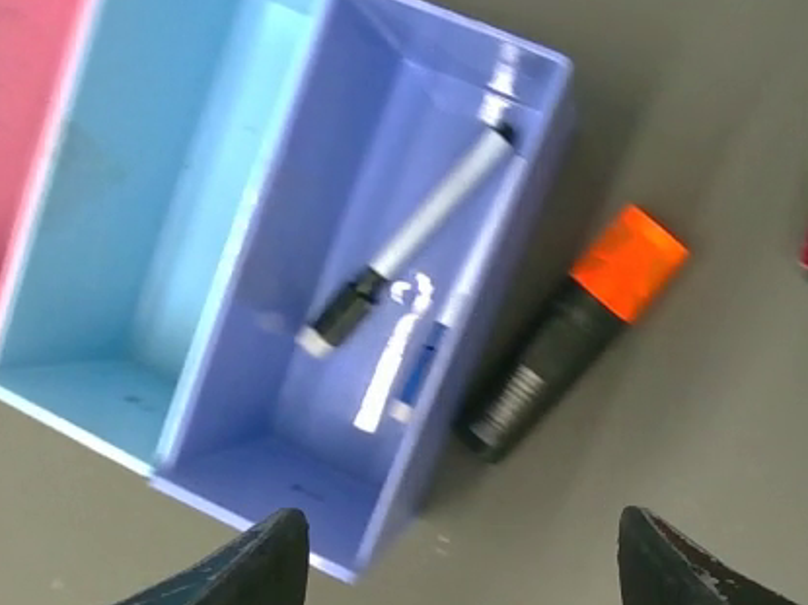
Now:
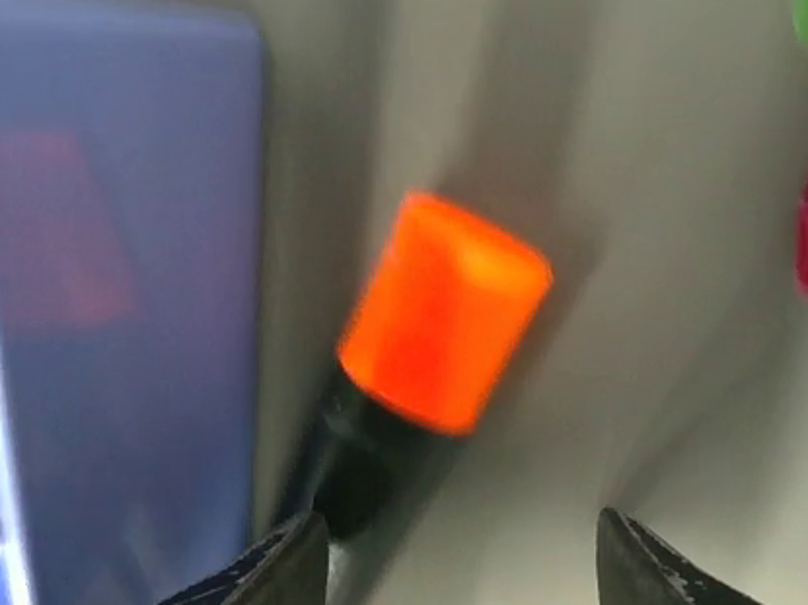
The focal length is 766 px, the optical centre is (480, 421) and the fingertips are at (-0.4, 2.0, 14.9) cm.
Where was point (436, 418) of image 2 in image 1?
[617, 310]
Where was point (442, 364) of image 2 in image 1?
[628, 283]
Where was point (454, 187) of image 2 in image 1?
[650, 207]
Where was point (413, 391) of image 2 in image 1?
[609, 295]
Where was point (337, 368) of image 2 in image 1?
[569, 279]
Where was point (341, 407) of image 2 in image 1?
[568, 298]
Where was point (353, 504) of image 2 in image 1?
[555, 354]
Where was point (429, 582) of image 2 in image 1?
[571, 425]
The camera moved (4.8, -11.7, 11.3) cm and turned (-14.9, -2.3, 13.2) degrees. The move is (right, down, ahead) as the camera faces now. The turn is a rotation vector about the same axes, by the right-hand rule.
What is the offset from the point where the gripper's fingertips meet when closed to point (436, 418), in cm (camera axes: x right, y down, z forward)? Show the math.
In image 1: (617, 310)
Lens distortion: small
Corrected for the turn = (617, 310) rotated by (14.9, 2.3, -13.2) degrees = (605, 58)
Disparity in y = 58 - 418 = -360 px
Pixels from centre = 58 - 421 = -363 px
Depth = (focal length · move down - pixels from centre · move ahead) / disparity = (766 · (-11.7) - (-363) · 11.3) / (-360) = (-8962.2 - (-4101.9)) / (-360) = -4860.3 / (-360) = 13.5 cm
Right of the camera = (x - centre x) · depth / focal length = (436 - 480) · 13.5 / 766 = -0.8 cm
Down from the camera = (y - centre y) · depth / focal length = (418 - 421) · 13.5 / 766 = -0.1 cm
From the fingertips = (right, down, depth) - fingertips = (-0.8, -0.1, 13.5) - (-0.4, 2.0, 14.9) = (-0.4, -2.1, -1.4) cm
Between the fingers? no
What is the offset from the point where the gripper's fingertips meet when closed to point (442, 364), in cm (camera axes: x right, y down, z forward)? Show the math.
In image 1: (628, 283)
Lens distortion: small
Corrected for the turn = (628, 283) rotated by (14.9, 2.3, -13.2) degrees = (612, 23)
Disparity in y = 23 - 364 = -341 px
Pixels from centre = 23 - 421 = -398 px
Depth = (focal length · move down - pixels from centre · move ahead) / disparity = (766 · (-11.7) - (-398) · 11.3) / (-341) = (-8962.2 - (-4497.4)) / (-341) = -4464.8 / (-341) = 13.1 cm
Right of the camera = (x - centre x) · depth / focal length = (442 - 480) · 13.1 / 766 = -0.6 cm
Down from the camera = (y - centre y) · depth / focal length = (364 - 421) · 13.1 / 766 = -1.0 cm
From the fingertips = (right, down, depth) - fingertips = (-0.6, -1.0, 13.1) - (-0.4, 2.0, 14.9) = (-0.2, -3.0, -1.8) cm
Between the fingers? no
